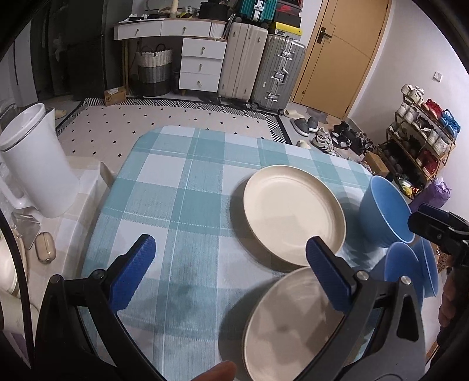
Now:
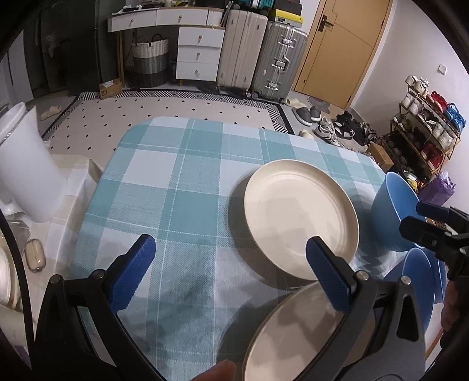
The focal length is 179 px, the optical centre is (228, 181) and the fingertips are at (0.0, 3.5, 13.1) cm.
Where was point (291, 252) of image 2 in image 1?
[285, 243]
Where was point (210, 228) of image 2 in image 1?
[214, 221]
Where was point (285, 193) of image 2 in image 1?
[279, 194]
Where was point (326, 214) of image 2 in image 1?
[316, 213]
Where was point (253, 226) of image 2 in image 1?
[252, 220]
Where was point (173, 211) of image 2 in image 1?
[182, 206]
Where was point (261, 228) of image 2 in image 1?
[259, 222]
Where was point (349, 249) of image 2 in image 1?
[336, 243]
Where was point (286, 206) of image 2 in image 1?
[280, 204]
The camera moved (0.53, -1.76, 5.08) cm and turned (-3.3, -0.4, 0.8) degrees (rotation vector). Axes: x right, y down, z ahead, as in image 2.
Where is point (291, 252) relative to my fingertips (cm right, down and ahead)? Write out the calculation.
Match in image 1: (285, 243)
Lens distortion: too large to triangulate
Depth ≈ 24.3 cm
Right of the camera ≈ 9.5 cm
Down from the camera ≈ 10.8 cm
From the fingertips = (right, down, depth) − fingertips = (9.5, 10.8, 24.3) − (0.0, 3.5, 13.1) = (9.5, 7.3, 11.2) cm
Between the fingers? no
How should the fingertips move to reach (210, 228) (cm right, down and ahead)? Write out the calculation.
Match in image 1: (214, 221)
Lens distortion: small
Without the rotation = (214, 221) rotated by (3.3, 0.4, -0.8) degrees = (216, 210)
Disparity in y = 210 − 228 = -18 px
Pixels from centre = 210 − 181 = 29 px
Depth = (focal length × move down − pixels from centre × move ahead) ÷ disparity = (179 × (-1.76) − 29 × 5.08) ÷ (-18) = (-315.04 − 147.32) ÷ (-18) = -462.36 ÷ (-18) = 25.7 cm
Right of the camera ≈ -2.7 cm
Down from the camera ≈ 7.0 cm
From the fingertips = (right, down, depth) − fingertips = (-2.7, 7.0, 25.7) − (0.0, 3.5, 13.1) = (-2.7, 3.5, 12.6) cm
Between the fingers? no
